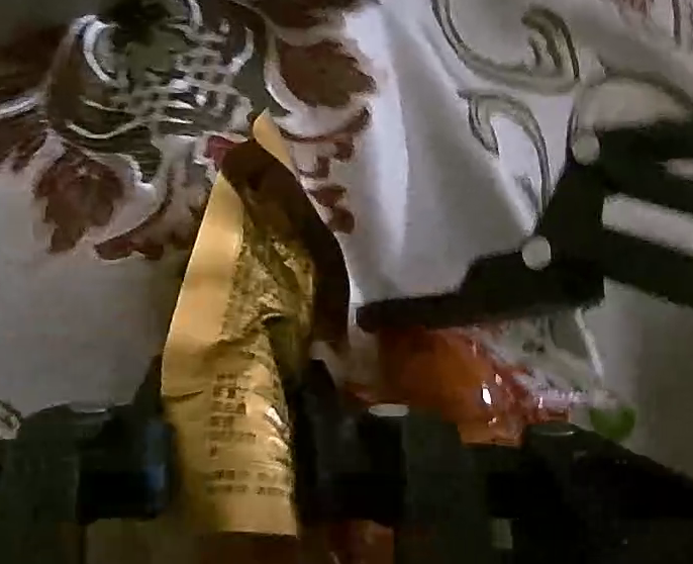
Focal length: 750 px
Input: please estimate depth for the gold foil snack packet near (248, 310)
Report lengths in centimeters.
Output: 14.3
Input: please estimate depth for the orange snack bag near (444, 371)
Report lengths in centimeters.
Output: 19.0
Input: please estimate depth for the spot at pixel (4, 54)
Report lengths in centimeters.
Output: 19.0
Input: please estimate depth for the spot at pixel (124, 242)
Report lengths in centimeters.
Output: 17.5
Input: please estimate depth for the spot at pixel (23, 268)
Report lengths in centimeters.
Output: 16.4
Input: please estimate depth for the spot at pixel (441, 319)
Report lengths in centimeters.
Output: 18.8
